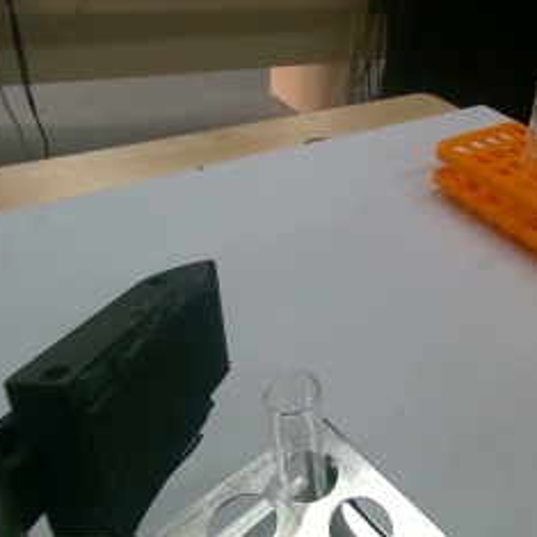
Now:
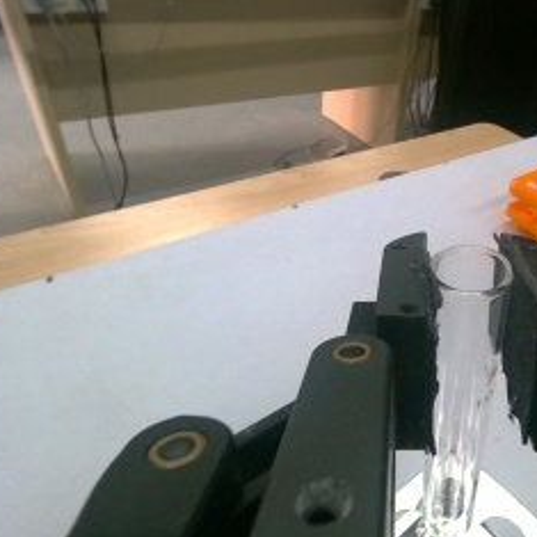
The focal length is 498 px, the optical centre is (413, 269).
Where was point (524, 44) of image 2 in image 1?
[473, 23]
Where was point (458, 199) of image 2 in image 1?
[384, 166]
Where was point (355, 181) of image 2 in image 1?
[276, 147]
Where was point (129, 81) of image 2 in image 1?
[45, 46]
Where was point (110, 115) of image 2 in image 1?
[26, 83]
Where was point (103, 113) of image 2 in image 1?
[18, 80]
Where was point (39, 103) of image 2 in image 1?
out of view
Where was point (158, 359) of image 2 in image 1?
[7, 330]
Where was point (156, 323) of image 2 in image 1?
[12, 290]
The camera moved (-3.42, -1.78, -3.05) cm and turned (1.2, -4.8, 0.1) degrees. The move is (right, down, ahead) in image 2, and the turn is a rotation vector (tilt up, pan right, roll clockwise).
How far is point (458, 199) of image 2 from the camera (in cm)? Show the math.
In image 1: (384, 166)
Lens distortion: small
With the camera's turn undone = (384, 166) rotated by (-1.2, 4.8, -0.1) degrees = (426, 177)
Shift in x = 426 − 458 = -32 px
Pixels from centre = 426 − 413 = 13 px
Depth = (focal length × move right − pixels from centre × move ahead) ÷ shift = (498 × (-3.42) − 13 × (-3.05)) ÷ (-32) = (-1703.16 − (-39.65)) ÷ (-32) = -1663.51 ÷ (-32) = 52.0 cm
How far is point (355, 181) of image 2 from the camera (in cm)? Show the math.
In image 1: (276, 147)
Lens distortion: small
With the camera's turn undone = (276, 147) rotated by (-1.2, 4.8, -0.1) degrees = (320, 160)
Shift in x = 320 − 355 = -35 px
Pixels from centre = 320 − 413 = -93 px
Depth = (focal length × move right − pixels from centre × move ahead) ÷ shift = (498 × (-3.42) − (-93) × (-3.05)) ÷ (-35) = (-1703.16 − 283.65) ÷ (-35) = -1986.81 ÷ (-35) = 56.8 cm
